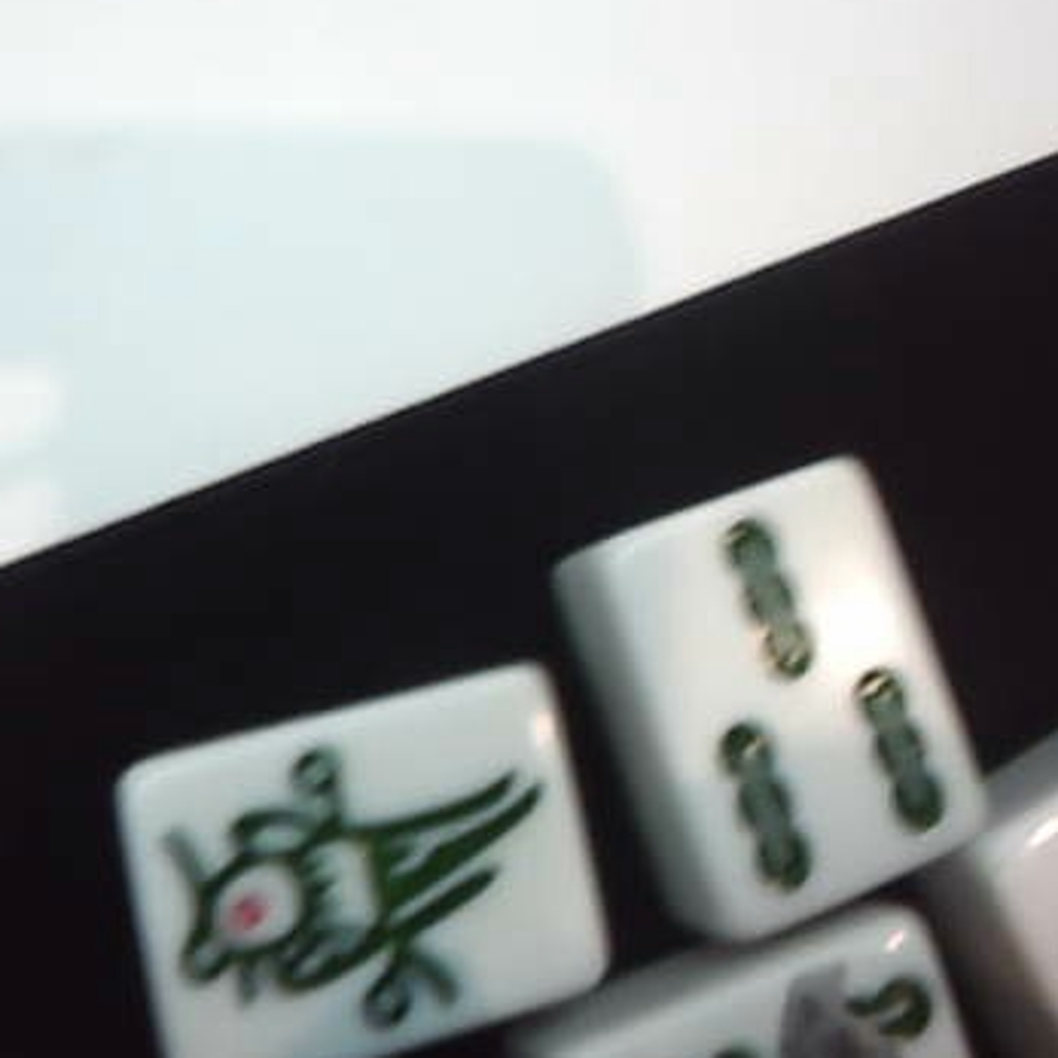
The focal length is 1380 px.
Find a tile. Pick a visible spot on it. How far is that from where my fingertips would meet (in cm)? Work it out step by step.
Where the fingertips would meet: at (329, 1049), depth ≈ 9.5 cm
Tile: at (361, 879), depth ≈ 13.8 cm
Forward = object depth - fingertip depth = 13.8 - 9.5 = 4.3 cm
Right of the fingertips ≈ -0.1 cm
Down from the fingertips ≈ 0.0 cm
Straight-line distance = √(forward² + right² + down²) = √(4.3² + (-0.1)² + 0.0²) = 4.3 cm
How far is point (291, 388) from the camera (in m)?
0.17
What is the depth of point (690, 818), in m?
0.15
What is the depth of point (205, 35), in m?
0.17
